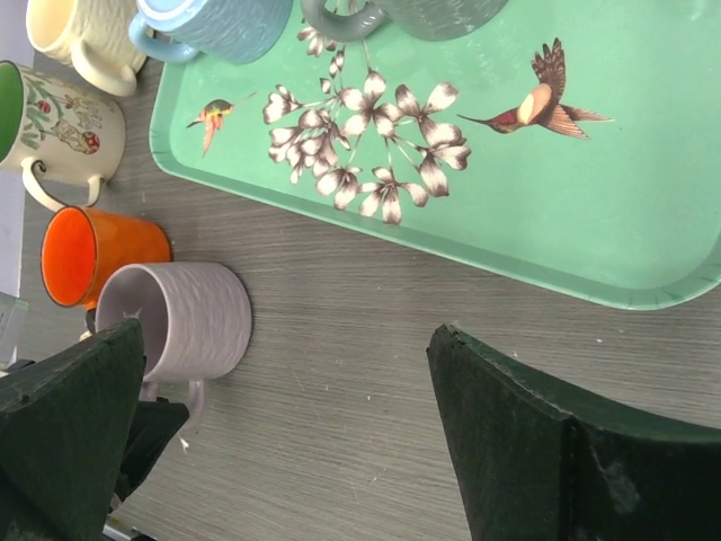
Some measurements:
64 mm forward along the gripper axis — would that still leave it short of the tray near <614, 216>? Yep.
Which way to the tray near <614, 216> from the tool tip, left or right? Right.
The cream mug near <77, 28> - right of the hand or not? Nope.
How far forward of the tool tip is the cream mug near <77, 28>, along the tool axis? 14.8 in.
